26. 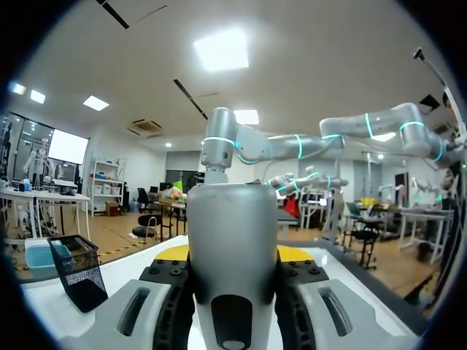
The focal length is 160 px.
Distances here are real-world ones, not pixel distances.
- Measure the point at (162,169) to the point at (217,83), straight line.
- 4.77 m
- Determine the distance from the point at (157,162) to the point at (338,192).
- 5.98 m
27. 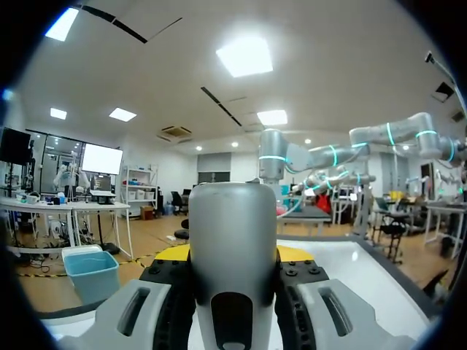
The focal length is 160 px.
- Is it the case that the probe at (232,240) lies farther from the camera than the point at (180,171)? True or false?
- False
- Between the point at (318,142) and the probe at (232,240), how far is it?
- 5.02 m
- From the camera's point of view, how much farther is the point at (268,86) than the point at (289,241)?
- 1.49 m
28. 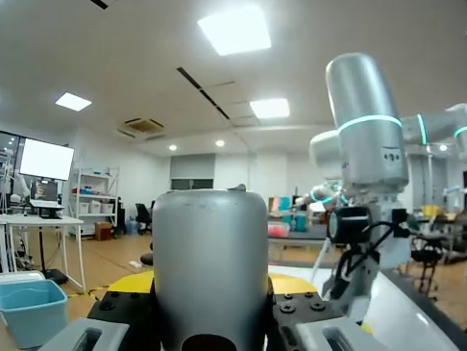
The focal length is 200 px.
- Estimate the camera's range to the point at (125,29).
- 1.47 m
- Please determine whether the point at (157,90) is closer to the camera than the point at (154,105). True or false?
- True
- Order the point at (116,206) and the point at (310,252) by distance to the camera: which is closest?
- The point at (310,252)
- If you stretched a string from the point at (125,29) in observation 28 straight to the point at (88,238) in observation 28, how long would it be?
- 4.00 m
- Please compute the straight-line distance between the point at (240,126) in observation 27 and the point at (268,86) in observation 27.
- 1.67 m
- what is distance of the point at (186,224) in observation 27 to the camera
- 1.64 m
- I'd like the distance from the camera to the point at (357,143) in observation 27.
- 0.56 m
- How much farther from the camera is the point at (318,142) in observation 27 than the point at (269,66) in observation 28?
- 1.96 m
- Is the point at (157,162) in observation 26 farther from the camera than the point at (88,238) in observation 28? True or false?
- True
